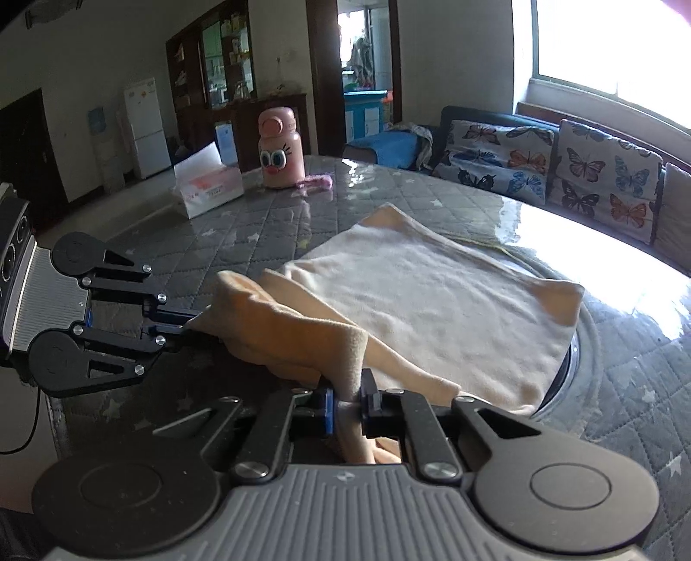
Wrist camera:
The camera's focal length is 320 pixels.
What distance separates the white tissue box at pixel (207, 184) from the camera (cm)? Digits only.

50.1

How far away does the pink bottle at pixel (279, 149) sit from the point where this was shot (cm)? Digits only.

52.6

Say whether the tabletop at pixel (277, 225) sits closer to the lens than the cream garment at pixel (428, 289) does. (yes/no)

no

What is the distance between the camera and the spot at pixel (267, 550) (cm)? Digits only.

3.5

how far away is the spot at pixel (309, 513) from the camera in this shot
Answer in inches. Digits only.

1.7

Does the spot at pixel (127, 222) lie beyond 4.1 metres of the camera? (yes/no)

no

